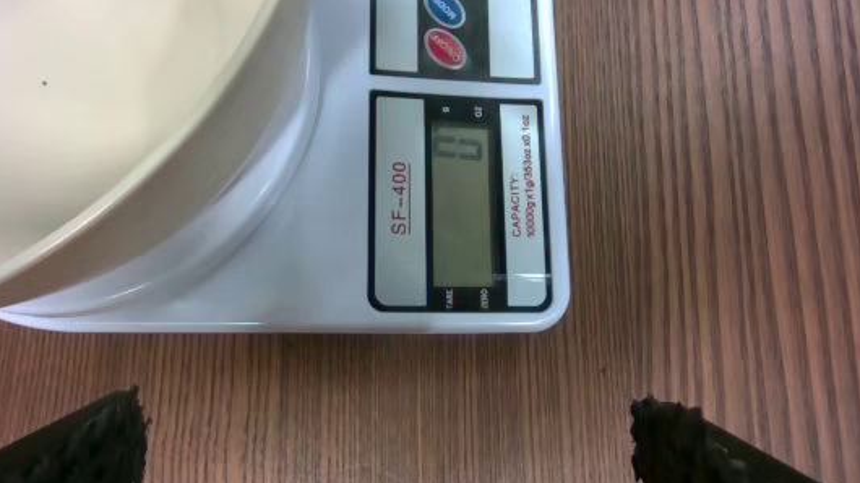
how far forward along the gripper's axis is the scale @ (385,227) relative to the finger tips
~7 centimetres.
